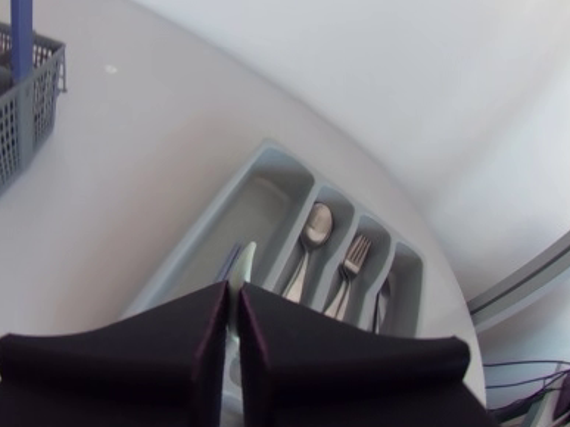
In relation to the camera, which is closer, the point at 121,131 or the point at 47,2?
the point at 121,131

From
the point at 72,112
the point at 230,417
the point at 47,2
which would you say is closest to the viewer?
the point at 230,417

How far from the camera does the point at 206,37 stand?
643 mm

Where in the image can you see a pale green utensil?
(243, 261)

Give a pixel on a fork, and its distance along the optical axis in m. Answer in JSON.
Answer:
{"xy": [358, 259], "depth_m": 0.439}

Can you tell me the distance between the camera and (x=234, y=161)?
0.454 metres

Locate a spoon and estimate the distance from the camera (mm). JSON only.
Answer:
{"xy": [317, 226], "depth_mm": 421}

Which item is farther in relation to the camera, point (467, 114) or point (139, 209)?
point (467, 114)

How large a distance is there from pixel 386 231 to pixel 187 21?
0.595 m

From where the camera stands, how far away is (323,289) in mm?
365

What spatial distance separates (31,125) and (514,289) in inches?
29.45

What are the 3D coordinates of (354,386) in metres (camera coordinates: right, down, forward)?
(0.010, 0.024, 0.041)

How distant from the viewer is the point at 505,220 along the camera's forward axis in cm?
67.4

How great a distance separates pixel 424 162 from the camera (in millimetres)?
672

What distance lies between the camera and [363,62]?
58.9 cm

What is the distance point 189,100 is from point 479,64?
533 millimetres

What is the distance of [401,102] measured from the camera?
0.612 metres

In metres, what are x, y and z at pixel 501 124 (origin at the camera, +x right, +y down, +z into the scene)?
(0.446, -0.171, 0.560)

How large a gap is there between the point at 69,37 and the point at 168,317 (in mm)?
602

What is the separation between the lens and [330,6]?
1.769 ft
